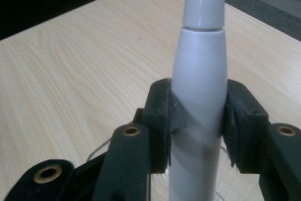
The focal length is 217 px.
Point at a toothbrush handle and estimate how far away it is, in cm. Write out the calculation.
Pixel: (199, 86)
Opposite edges: (172, 80), (227, 82)
Size in the image = sqrt((227 - 172)^2 + (82 - 80)^2) = 55 px
True size: about 2.2 cm
Distance = focal length * true size / size in the image = 217 * 2.2 / 55 = 8.7 cm
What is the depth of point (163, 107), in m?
0.077
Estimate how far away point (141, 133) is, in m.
0.068
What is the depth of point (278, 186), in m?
0.066
